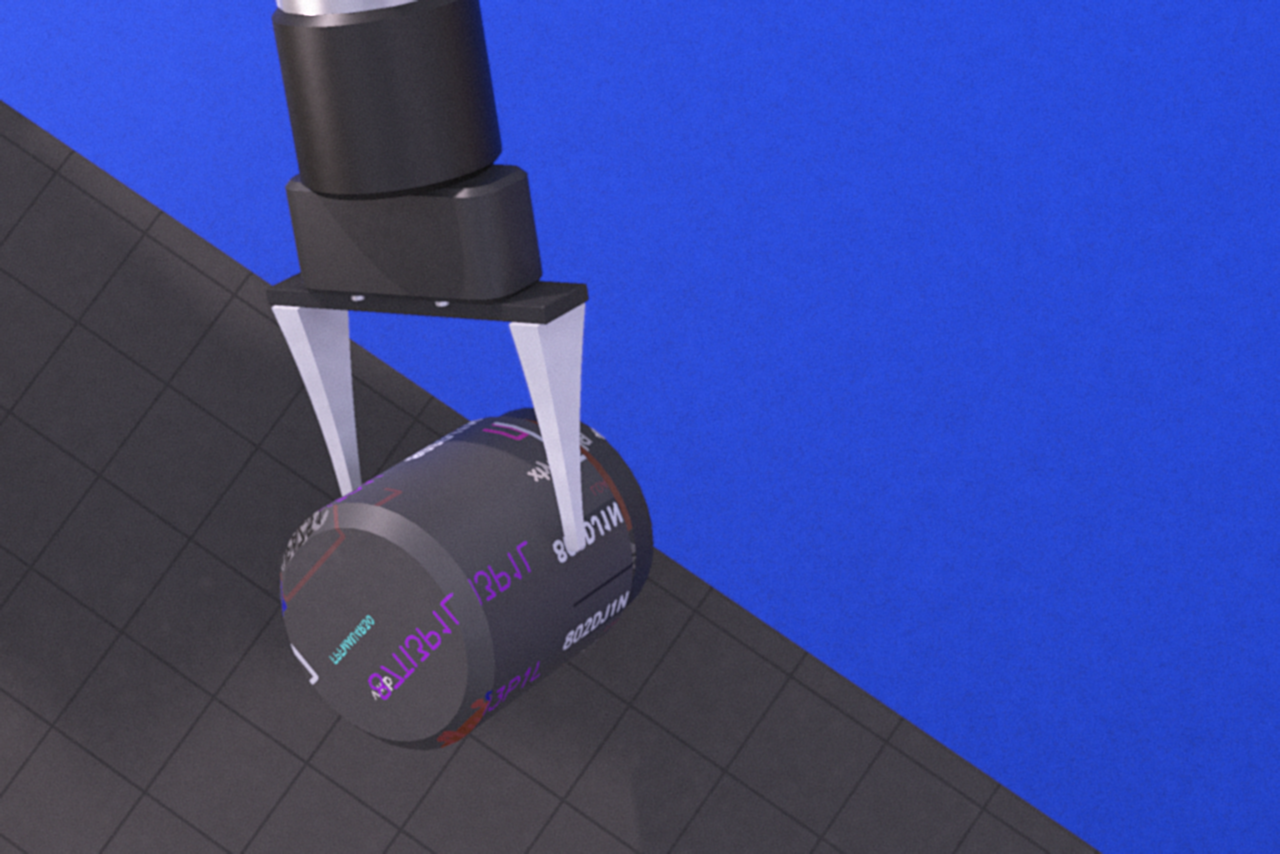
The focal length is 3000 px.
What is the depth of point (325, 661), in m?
0.967
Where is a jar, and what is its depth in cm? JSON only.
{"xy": [460, 580], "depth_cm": 92.7}
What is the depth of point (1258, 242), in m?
1.906
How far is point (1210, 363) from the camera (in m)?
1.890
